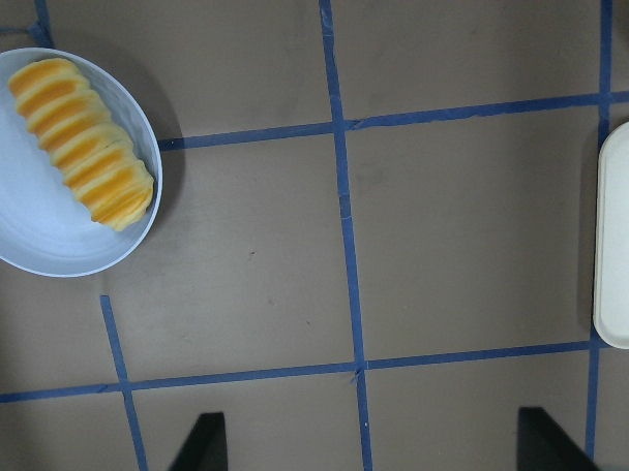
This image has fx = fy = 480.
Q1. Would a move to the left bring the gripper in line with the bread?
A1. yes

Q2. Up-down offset from the TCP line to the bread, per the wrist camera, in mm?
A2. 142 millimeters up

